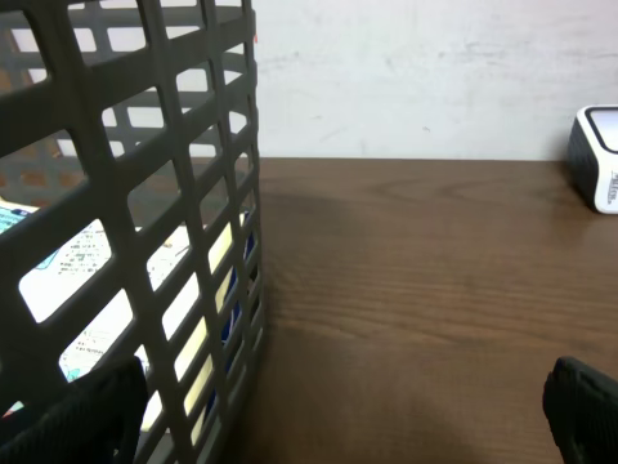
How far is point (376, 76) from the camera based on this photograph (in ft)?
1.796

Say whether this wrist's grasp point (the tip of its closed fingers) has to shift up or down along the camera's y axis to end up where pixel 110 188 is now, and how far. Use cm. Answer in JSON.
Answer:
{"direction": "up", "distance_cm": 4.4}

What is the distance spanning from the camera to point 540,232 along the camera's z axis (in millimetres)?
414

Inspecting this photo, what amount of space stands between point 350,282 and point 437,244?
0.344 ft

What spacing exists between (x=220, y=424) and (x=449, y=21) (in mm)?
501

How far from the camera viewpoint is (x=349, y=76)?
21.82 inches

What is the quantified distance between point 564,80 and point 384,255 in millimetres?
344

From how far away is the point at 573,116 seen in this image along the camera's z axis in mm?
521

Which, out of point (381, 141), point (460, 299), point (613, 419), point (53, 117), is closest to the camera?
point (613, 419)

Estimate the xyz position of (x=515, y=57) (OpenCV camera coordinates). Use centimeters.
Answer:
(25.9, -21.9, 50.1)

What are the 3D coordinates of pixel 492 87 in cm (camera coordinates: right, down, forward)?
(23.9, -18.9, 52.4)

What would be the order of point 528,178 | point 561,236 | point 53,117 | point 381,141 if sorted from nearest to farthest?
point 53,117
point 561,236
point 528,178
point 381,141

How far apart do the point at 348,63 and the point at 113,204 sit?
0.497 metres

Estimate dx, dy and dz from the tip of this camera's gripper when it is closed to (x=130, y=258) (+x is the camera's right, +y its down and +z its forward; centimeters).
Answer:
(-5.6, -2.7, 2.4)

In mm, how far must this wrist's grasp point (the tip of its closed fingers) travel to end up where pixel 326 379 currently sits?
210

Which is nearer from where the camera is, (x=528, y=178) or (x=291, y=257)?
(x=291, y=257)

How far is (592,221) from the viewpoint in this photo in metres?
0.424

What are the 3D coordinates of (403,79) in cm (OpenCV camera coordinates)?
(12.5, -20.1, 54.2)

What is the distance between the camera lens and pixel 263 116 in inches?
23.88

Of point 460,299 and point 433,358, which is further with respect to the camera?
point 460,299

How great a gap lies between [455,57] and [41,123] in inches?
20.93

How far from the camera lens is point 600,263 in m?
0.366

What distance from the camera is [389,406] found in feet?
0.886

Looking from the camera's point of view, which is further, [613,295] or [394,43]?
[394,43]

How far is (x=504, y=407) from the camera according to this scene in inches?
10.19

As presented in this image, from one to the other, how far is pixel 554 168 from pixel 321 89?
1.091 ft

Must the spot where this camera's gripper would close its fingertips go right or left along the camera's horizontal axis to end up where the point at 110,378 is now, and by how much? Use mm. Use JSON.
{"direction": "left", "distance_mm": 47}
